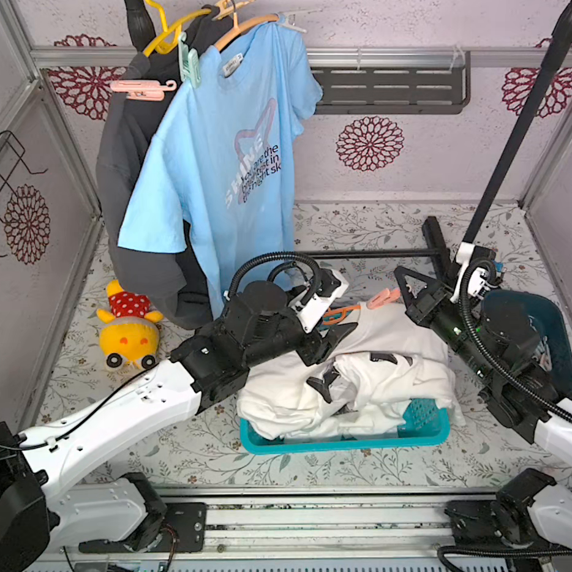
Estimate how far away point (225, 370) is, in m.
0.554
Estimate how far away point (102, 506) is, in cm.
56.1
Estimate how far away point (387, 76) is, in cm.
94.8
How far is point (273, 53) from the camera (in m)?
0.725
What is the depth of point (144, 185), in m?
0.553
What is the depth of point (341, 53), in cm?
93.3
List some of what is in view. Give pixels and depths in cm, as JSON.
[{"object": "grey clothespin", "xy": [291, 21], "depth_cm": 68.8}, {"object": "dark grey t-shirt", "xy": [171, 291], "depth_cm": 73.3}, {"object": "wooden hanger metal hook", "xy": [238, 29], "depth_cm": 58.7}, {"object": "beige clothespin", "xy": [224, 7], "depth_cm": 69.2}, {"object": "white t-shirt black print", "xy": [391, 357], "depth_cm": 79.7}, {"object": "mint green clothespin", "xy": [188, 57], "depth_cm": 49.8}]
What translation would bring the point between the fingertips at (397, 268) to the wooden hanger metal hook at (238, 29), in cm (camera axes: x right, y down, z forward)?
-23.9, -31.5, -14.8
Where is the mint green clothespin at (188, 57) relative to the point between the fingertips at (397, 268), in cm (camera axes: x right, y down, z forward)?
-28.3, -24.2, -23.6
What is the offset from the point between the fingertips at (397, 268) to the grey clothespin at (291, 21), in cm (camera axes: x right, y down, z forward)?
-17.2, -37.6, -4.7
